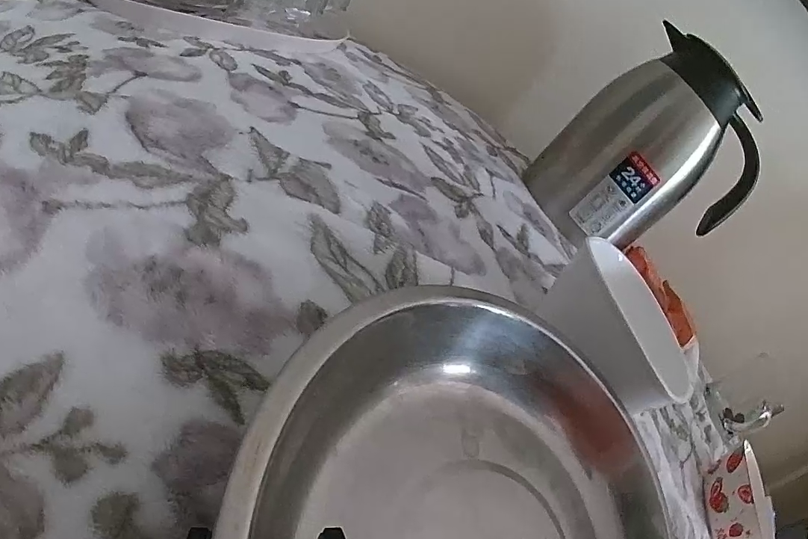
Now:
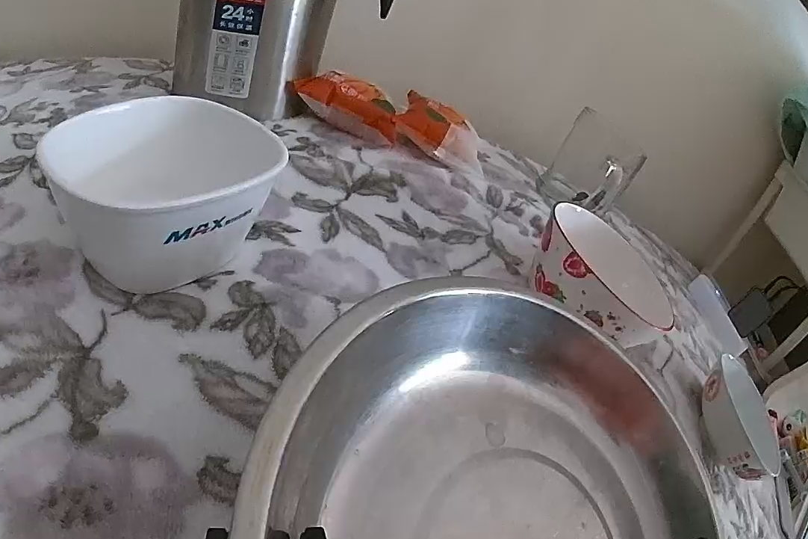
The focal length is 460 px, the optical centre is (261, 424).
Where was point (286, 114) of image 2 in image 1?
hidden
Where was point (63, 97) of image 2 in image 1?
[442, 127]
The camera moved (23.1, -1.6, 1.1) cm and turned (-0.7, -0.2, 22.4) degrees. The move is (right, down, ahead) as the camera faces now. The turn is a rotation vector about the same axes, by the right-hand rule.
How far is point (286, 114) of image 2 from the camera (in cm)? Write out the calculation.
In image 1: hidden, so can't triangulate
Depth by eye ≈ 32.6 cm
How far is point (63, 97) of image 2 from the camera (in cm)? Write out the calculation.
In image 1: (442, 127)
Lens distortion: too large to triangulate
Depth by eye ≈ 31.3 cm
